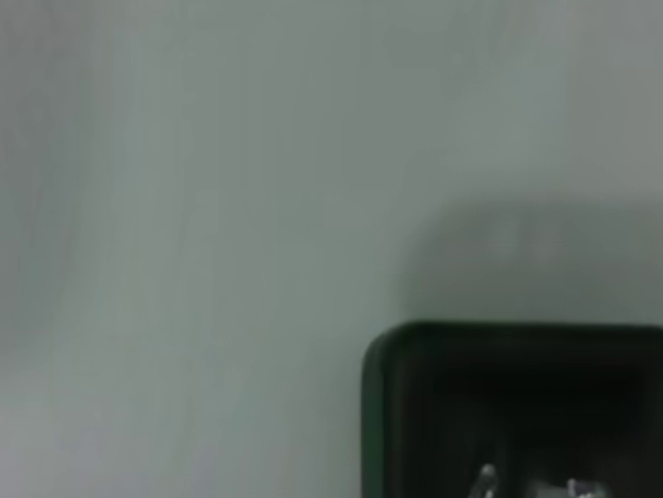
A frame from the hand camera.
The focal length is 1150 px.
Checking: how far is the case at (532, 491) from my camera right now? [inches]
about 8.5 in
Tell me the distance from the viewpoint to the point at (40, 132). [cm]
about 22.6 cm
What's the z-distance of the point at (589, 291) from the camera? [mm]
about 246 mm
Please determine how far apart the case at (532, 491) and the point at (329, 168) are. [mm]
about 77 mm
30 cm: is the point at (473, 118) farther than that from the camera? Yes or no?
no
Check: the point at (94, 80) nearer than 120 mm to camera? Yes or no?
no
